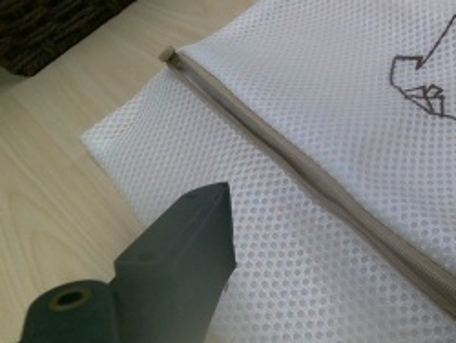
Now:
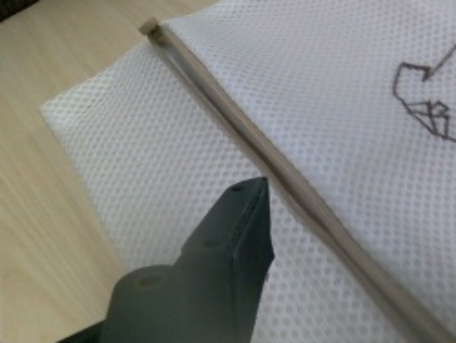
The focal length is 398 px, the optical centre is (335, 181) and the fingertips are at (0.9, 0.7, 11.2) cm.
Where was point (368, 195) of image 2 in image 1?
[375, 172]
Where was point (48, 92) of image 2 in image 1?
[85, 123]
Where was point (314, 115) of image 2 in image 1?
[320, 109]
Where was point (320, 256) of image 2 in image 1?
[337, 230]
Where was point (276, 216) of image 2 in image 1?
[295, 201]
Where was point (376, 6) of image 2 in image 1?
[367, 9]
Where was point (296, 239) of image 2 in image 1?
[315, 219]
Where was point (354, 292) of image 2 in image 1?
[373, 258]
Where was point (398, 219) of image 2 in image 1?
[404, 189]
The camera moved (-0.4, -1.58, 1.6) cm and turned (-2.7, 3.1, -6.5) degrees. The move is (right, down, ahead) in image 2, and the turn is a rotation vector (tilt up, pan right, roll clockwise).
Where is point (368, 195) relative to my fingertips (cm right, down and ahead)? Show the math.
Same point in image 1: (375, 172)
Lens distortion: small
Corrected for the turn = (375, 172) rotated by (2.7, -3.1, 6.5) degrees = (355, 157)
Shift in y = 157 - 195 = -38 px
Pixels from centre = 157 - 181 = -24 px
Depth = (focal length * move down - pixels from centre * move ahead) / shift = (398 * (-1.58) - (-24) * 1.6) / (-38) = (-628.84 - (-38.4)) / (-38) = -590.44 / (-38) = 15.5 cm
Right of the camera = (x - centre x) * depth / focal length = (368 - 335) * 15.5 / 398 = 1.3 cm
Down from the camera = (y - centre y) * depth / focal length = (195 - 181) * 15.5 / 398 = 0.5 cm
From the fingertips = (right, down, depth) - fingertips = (1.3, 0.5, 15.5) - (0.9, 0.7, 11.2) = (0.4, -0.2, 4.3) cm
If I closed now, would that point be between the fingertips? no
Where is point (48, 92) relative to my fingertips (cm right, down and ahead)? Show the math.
Same point in image 1: (85, 123)
Lens distortion: small
Corrected for the turn = (85, 123) rotated by (2.7, -3.1, 6.5) degrees = (61, 71)
Shift in y = 71 - 92 = -21 px
Pixels from centre = 71 - 181 = -110 px
Depth = (focal length * move down - pixels from centre * move ahead) / shift = (398 * (-1.58) - (-110) * 1.6) / (-21) = (-628.84 - (-176)) / (-21) = -452.84 / (-21) = 21.6 cm
Right of the camera = (x - centre x) * depth / focal length = (48 - 335) * 21.6 / 398 = -15.6 cm
Down from the camera = (y - centre y) * depth / focal length = (92 - 181) * 21.6 / 398 = -4.8 cm
From the fingertips = (right, down, depth) - fingertips = (-15.6, -4.8, 21.6) - (0.9, 0.7, 11.2) = (-16.5, -5.5, 10.4) cm
If I closed now, would that point be between the fingertips? no
